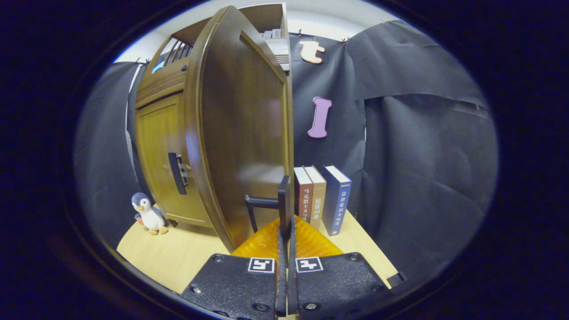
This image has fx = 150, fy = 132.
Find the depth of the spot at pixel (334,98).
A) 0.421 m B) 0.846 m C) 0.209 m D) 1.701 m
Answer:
B)
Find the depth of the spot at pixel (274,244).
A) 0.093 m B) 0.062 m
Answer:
A)
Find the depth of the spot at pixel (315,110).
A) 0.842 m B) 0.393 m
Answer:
A)
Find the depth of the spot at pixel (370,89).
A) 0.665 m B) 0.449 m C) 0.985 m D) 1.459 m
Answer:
A)
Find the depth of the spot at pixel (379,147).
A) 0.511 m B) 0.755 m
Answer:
B)
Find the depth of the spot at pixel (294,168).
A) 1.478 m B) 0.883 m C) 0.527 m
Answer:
C)
